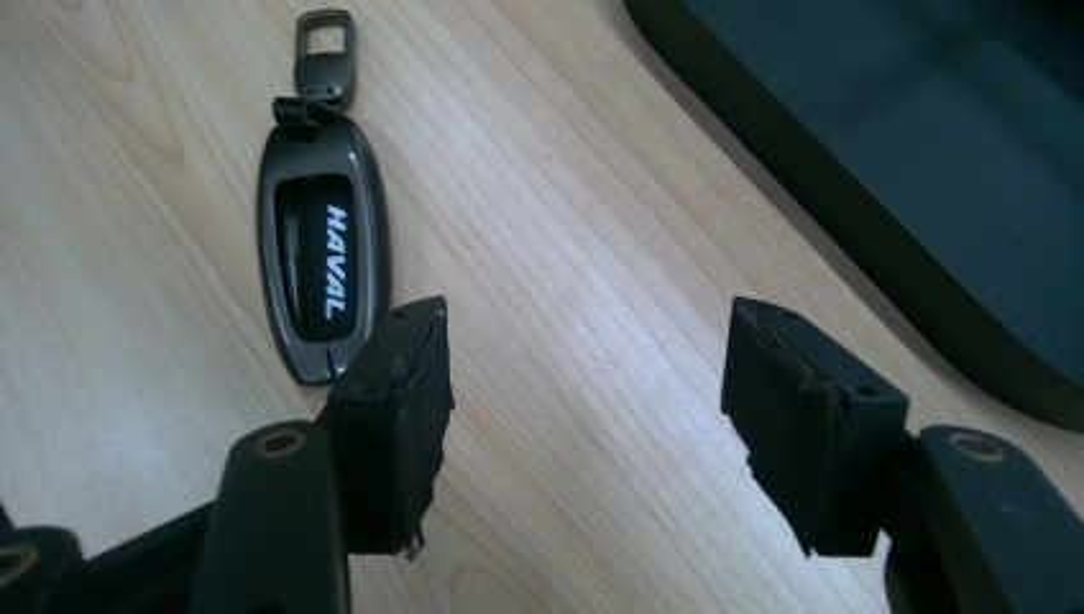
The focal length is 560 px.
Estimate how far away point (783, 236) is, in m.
0.196
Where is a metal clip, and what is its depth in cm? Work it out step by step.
Pixel: (320, 70)
Edges: (297, 60), (354, 60)
Size in pixels = 354 − 297 = 57 px
True size ≈ 2.0 cm
Distance from the camera = focal length × true size ÷ size in pixels = 560 × 2.0 ÷ 57 = 19.6 cm
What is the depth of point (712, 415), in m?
0.180
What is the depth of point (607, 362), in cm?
18.4
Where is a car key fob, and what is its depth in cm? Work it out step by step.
Pixel: (320, 216)
Edges: (260, 216), (385, 209)
Size in pixels = √((385 − 260)² + (216 − 209)²) = 125 px
True size ≈ 3.9 cm
Distance from the camera = focal length × true size ÷ size in pixels = 560 × 3.9 ÷ 125 = 17.5 cm
